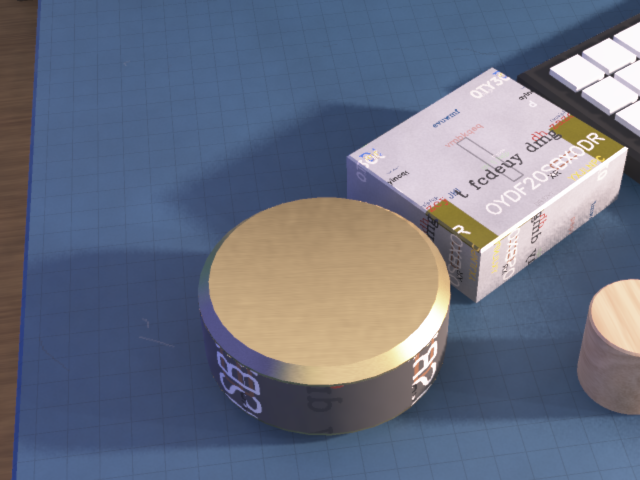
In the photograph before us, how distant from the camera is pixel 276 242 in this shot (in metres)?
0.409

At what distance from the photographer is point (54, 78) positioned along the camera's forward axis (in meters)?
0.535

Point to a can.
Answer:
[325, 315]

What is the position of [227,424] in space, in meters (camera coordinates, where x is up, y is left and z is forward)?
(-0.062, 0.031, 0.399)

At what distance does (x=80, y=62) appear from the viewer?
543 mm

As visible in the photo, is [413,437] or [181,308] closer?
[413,437]

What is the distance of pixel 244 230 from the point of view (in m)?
0.414

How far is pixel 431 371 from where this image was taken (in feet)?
1.301

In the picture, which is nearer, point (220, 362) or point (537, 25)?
point (220, 362)

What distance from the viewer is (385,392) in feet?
1.251

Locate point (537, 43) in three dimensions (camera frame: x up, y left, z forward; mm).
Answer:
(90, -100, 544)

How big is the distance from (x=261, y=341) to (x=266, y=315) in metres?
0.011

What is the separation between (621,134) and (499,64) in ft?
0.259

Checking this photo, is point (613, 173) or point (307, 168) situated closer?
point (613, 173)

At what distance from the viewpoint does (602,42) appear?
1.689 feet

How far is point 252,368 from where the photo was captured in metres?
0.376

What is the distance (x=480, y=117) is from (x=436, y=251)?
0.263 feet

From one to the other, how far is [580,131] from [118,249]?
184 mm
